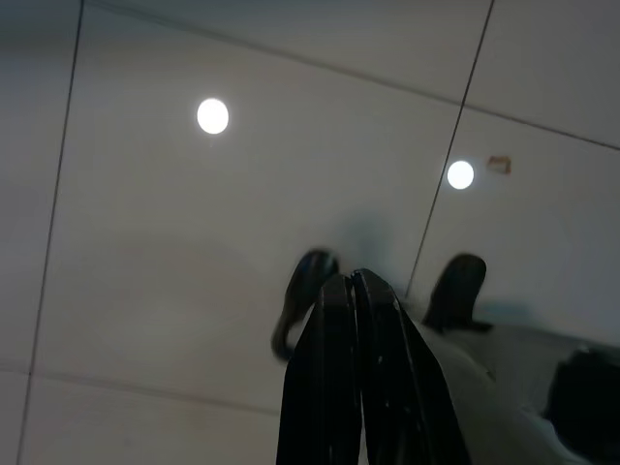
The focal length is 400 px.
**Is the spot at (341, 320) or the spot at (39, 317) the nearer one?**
the spot at (341, 320)

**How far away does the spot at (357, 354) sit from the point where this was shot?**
about 7.8 cm

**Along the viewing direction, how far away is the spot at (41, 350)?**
about 63.6 cm

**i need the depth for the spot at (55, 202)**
about 60.8 cm

